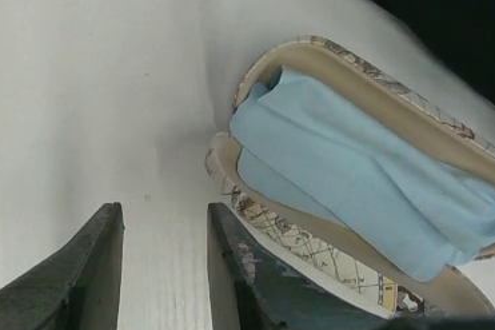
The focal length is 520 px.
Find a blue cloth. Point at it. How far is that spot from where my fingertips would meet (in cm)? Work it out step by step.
Where the fingertips would meet: pixel (162, 214), depth: about 14.9 cm
Blue cloth: pixel (318, 155), depth: about 23.3 cm
Forward = object depth - fingertip depth = 23.3 - 14.9 = 8.4 cm
Right of the fingertips: about 6.8 cm
Down from the fingertips: about -1.5 cm
Straight-line distance = sqrt(forward^2 + right^2 + down^2) = sqrt(8.4^2 + 6.8^2 + (-1.5)^2) = 10.9 cm
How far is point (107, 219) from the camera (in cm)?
12.5
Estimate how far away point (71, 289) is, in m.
0.086
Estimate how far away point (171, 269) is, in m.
0.237
